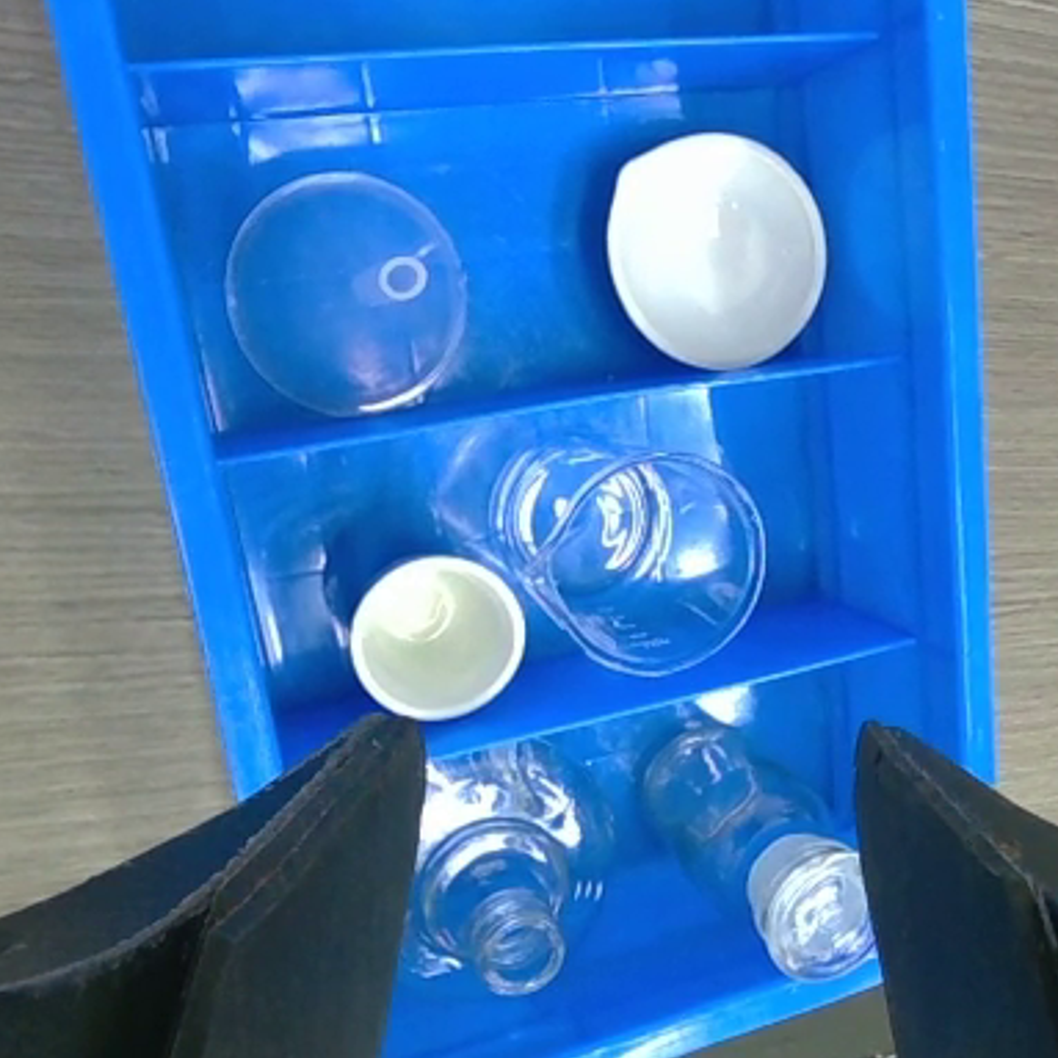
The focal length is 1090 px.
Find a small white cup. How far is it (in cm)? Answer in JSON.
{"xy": [440, 633], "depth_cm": 29.0}
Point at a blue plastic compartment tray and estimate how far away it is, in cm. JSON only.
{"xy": [482, 70], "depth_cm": 26.1}
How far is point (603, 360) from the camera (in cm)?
32.7
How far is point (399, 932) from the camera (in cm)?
13.4
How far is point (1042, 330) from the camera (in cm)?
38.8
